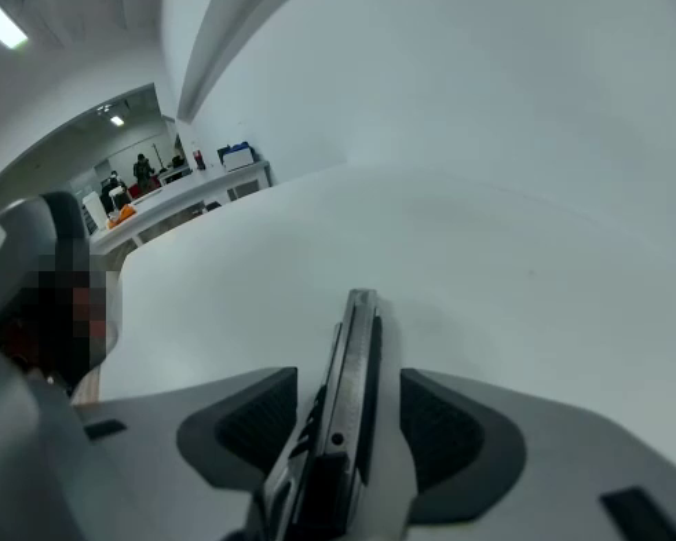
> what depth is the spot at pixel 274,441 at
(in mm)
About 81 mm.
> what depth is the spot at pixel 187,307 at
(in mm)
About 192 mm.
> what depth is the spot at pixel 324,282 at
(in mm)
About 192 mm.
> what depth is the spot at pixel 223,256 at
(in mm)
About 260 mm.
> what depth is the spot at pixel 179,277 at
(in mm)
About 238 mm.
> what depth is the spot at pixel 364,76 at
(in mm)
About 367 mm.
